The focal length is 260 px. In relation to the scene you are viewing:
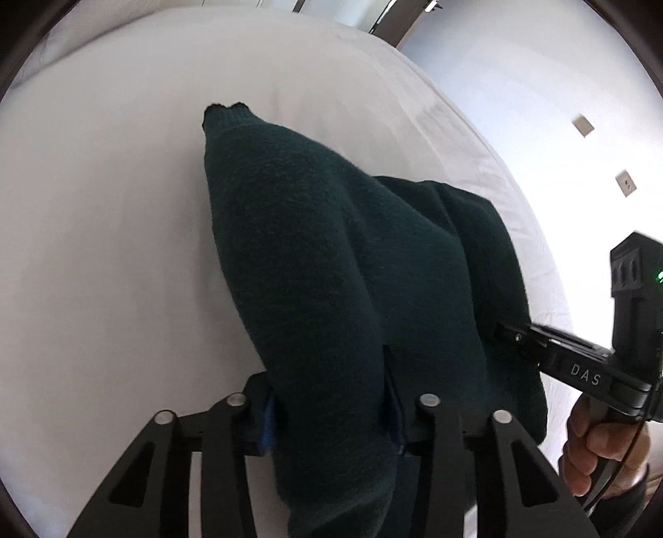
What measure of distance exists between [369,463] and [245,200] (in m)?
0.11

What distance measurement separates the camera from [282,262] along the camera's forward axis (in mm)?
85

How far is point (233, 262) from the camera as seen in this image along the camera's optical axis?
3.54 inches

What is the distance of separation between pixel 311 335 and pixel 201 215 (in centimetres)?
12.4

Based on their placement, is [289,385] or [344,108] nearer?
[289,385]

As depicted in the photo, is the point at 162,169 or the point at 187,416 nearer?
the point at 187,416

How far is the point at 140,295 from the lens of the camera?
118 mm

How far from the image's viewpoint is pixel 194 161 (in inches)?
6.44

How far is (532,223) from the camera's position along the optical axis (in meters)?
0.38

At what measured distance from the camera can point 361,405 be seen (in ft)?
0.27

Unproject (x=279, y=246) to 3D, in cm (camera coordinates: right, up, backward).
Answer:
(-1.8, 1.3, -8.5)

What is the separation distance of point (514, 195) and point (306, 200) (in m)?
0.49

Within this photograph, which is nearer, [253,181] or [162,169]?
[253,181]

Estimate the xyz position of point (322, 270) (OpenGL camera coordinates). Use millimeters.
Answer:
(-3, 5, -87)

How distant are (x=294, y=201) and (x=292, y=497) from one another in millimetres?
119

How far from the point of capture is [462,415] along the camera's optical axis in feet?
0.22

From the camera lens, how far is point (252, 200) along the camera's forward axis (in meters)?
0.09

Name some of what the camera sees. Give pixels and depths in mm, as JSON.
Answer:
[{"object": "flat sweater", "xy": [331, 269], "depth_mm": 89}]
